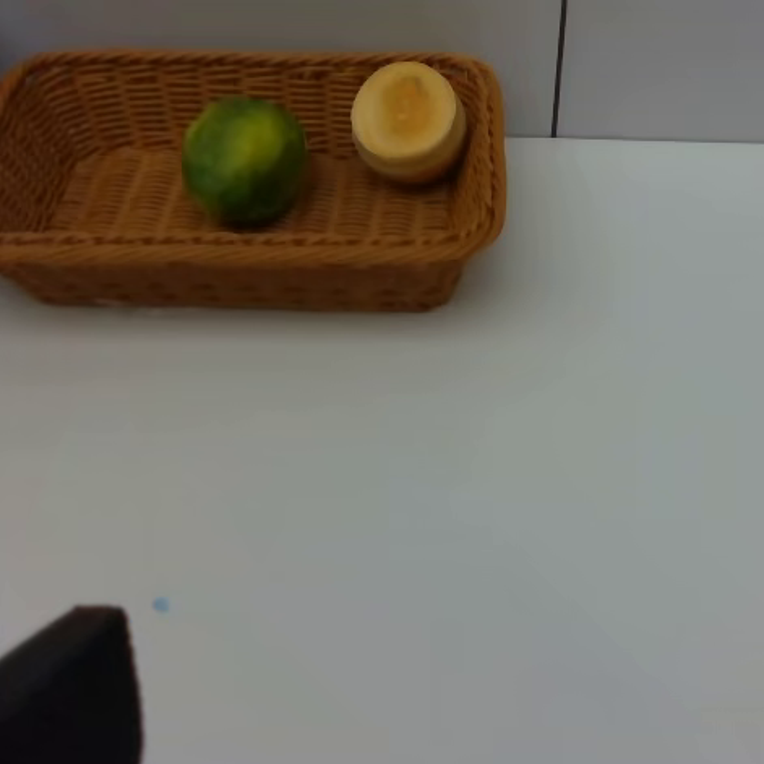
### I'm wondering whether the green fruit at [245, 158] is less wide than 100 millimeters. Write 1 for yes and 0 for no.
1

